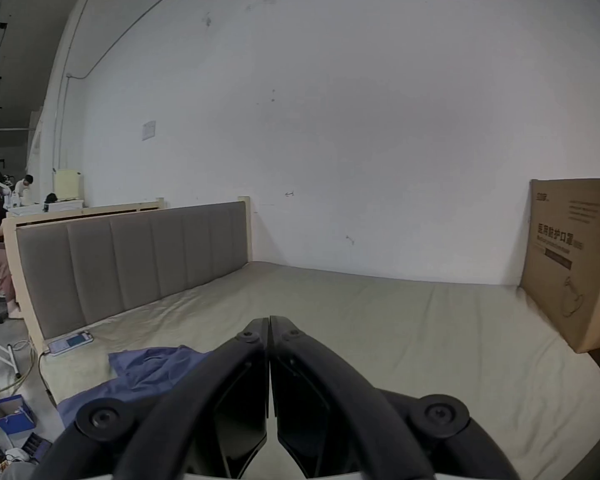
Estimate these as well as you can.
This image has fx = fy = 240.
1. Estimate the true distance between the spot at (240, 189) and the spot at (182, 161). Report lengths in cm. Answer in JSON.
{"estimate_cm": 60.4}
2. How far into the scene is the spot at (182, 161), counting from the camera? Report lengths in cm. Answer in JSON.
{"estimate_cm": 154.3}
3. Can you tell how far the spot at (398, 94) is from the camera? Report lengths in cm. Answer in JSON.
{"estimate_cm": 91.1}
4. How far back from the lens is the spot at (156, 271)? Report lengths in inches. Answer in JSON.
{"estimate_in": 31.4}
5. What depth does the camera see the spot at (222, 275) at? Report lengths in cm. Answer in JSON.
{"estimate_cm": 115.9}
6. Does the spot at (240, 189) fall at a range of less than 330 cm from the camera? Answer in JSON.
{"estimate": true}
